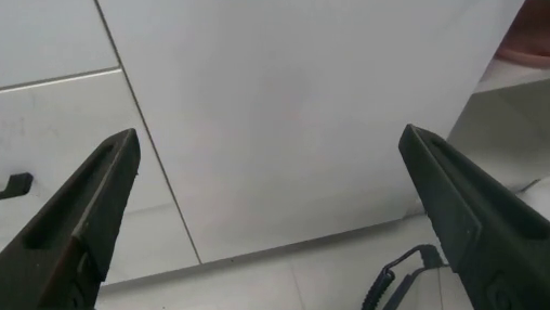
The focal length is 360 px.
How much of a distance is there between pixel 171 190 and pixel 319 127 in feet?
0.642

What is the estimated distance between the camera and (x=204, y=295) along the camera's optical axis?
698mm

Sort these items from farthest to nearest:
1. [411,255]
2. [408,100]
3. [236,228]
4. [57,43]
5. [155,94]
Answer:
[411,255]
[236,228]
[408,100]
[155,94]
[57,43]

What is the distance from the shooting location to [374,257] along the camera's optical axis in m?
0.759

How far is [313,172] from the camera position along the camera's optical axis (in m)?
0.485

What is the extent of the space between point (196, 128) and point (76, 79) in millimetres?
121

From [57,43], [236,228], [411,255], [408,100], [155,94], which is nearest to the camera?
[57,43]

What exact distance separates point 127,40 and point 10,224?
29.9 cm

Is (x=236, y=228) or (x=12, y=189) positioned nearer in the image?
(x=12, y=189)

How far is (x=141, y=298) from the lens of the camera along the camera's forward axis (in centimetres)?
68.9

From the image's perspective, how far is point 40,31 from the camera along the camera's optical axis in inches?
9.56

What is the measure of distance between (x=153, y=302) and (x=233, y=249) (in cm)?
22.5

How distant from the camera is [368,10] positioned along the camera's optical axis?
12.18 inches

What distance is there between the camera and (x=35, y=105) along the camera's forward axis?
287 mm

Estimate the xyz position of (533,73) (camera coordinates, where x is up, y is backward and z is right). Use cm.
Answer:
(10.9, -50.2, 34.4)

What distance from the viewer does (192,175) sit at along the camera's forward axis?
41.7 cm

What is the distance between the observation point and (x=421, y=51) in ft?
1.197

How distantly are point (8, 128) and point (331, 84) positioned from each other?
0.306 m

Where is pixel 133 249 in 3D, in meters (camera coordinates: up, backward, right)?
(-0.144, -0.523, -0.215)

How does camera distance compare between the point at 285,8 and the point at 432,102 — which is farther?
the point at 432,102

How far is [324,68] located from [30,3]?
9.64 inches

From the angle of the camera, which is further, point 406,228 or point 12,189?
point 406,228

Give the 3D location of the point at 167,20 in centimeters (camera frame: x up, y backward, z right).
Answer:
(10.2, -26.3, -8.2)
